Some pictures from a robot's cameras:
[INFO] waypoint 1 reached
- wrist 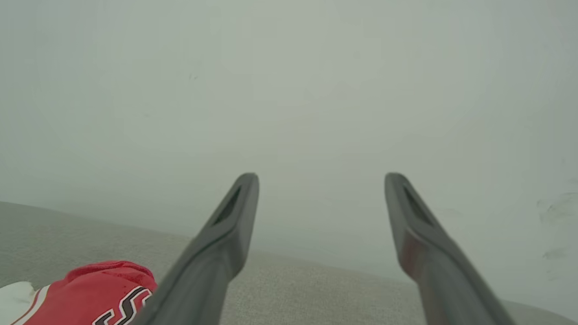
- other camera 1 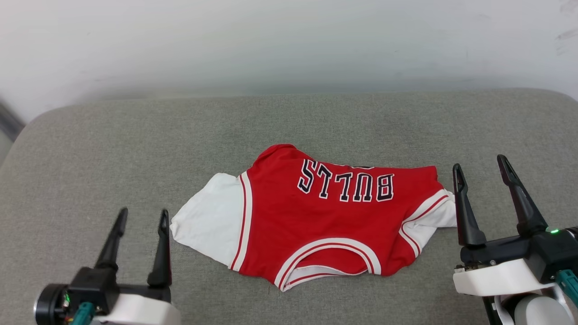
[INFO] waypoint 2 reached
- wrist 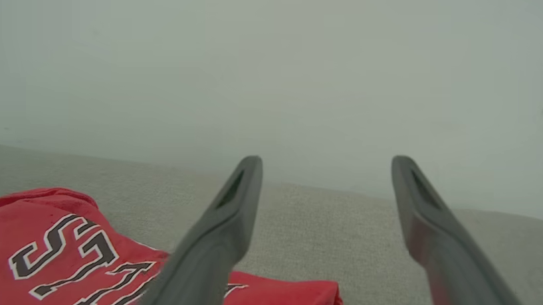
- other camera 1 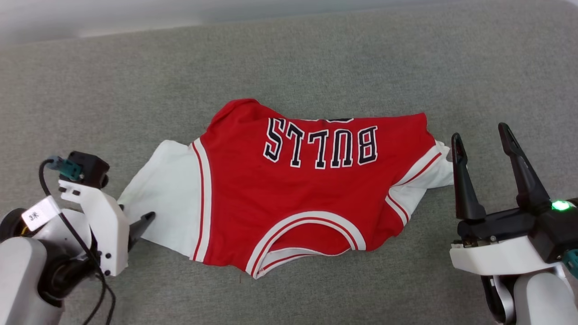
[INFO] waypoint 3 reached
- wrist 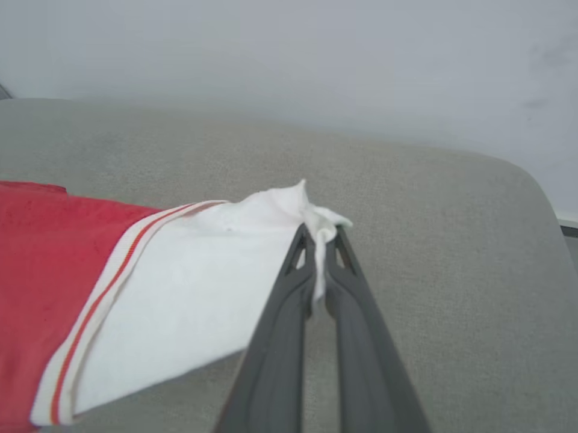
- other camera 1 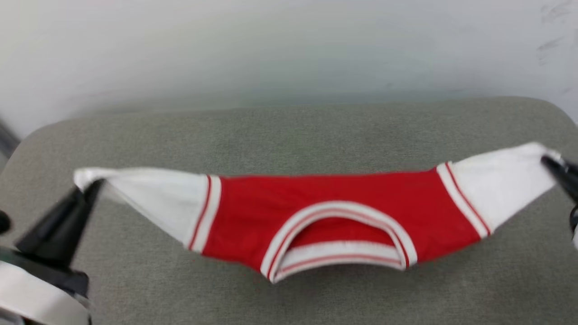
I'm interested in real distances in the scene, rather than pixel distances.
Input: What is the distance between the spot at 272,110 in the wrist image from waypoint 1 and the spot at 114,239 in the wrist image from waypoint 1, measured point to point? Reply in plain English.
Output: Straight-line distance, the spot at 272,110 in the wrist image from waypoint 1 to the spot at 114,239 in the wrist image from waypoint 1: 34.5 centimetres.
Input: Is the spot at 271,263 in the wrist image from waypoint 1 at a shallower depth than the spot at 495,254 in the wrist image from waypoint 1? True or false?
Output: True
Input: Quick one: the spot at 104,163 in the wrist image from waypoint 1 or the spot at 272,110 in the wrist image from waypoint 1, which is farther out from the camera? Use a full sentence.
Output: For the spot at 272,110 in the wrist image from waypoint 1 versus the spot at 104,163 in the wrist image from waypoint 1, the deeper object is the spot at 104,163 in the wrist image from waypoint 1.
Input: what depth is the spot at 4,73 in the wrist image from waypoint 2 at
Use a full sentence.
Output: The range from the camera to the spot at 4,73 in the wrist image from waypoint 2 is 71.2 centimetres.
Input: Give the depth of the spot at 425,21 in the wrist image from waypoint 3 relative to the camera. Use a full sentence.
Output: The range from the camera to the spot at 425,21 in the wrist image from waypoint 3 is 45.5 centimetres.
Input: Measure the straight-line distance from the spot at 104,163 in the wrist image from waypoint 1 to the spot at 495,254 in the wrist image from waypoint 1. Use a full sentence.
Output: The real-world distance between the spot at 104,163 in the wrist image from waypoint 1 and the spot at 495,254 in the wrist image from waypoint 1 is approximately 85.3 centimetres.
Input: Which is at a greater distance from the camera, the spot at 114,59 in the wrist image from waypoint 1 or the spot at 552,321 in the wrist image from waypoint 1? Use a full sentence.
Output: Of the spot at 114,59 in the wrist image from waypoint 1 and the spot at 552,321 in the wrist image from waypoint 1, the one with the larger depth is the spot at 114,59 in the wrist image from waypoint 1.
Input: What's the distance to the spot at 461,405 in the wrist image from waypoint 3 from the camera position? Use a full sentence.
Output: The spot at 461,405 in the wrist image from waypoint 3 sits 24.6 centimetres from the camera.
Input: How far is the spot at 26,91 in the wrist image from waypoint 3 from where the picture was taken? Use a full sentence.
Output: The range from the camera to the spot at 26,91 in the wrist image from waypoint 3 is 82.7 centimetres.
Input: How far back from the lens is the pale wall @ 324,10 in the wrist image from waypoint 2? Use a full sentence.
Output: The pale wall @ 324,10 in the wrist image from waypoint 2 appears at a camera distance of 50.4 centimetres.
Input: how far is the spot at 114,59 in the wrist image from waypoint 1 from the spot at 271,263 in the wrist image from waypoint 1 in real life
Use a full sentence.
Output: The segment joining the spot at 271,263 in the wrist image from waypoint 1 and the spot at 114,59 in the wrist image from waypoint 1 has a length of 54.2 centimetres.
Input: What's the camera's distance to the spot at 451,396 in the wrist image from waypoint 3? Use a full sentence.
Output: Along the camera's viewing axis, the spot at 451,396 in the wrist image from waypoint 3 is 25.1 centimetres out.
